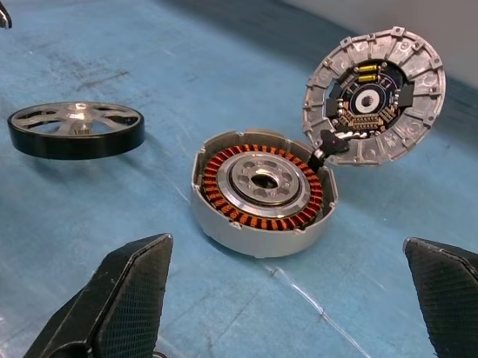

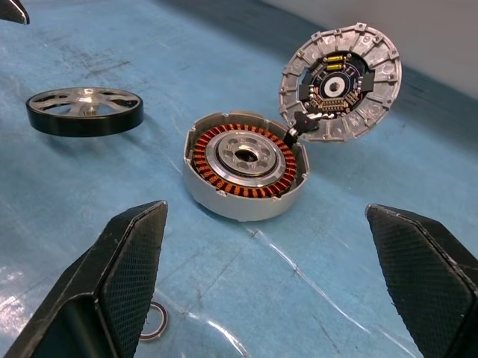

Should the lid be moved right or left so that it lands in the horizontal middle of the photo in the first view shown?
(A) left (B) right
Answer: (A)
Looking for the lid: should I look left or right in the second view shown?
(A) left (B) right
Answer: (B)
